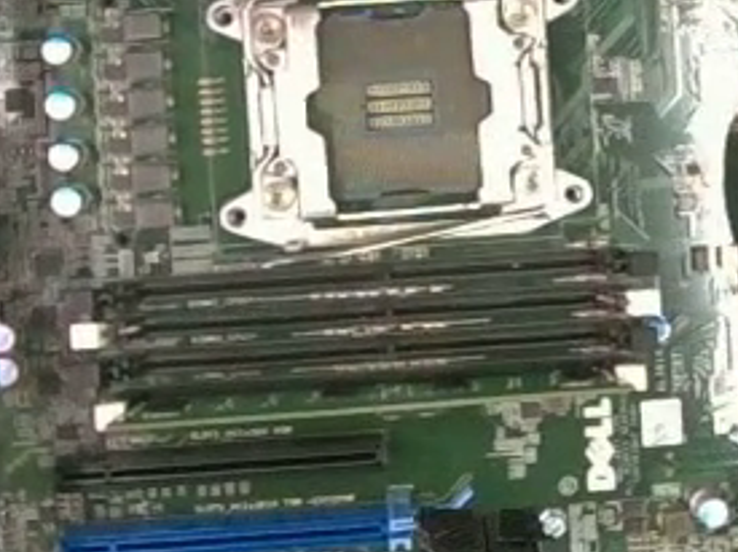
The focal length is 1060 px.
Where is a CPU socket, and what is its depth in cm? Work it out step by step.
Position in the image: (395, 79)
Endpoints: (249, 112), (548, 92)
Apparent size = sqrt((548 - 249)^2 + (112 - 92)^2) = 300 px
Real size ≈ 8.4 cm
Depth = focal length * real size / apparent size = 1060 * 8.4 / 300 = 29.7 cm
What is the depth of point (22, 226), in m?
0.295
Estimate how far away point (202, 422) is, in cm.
29.6
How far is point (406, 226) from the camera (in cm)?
29.7
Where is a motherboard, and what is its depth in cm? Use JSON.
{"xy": [248, 151], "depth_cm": 29.6}
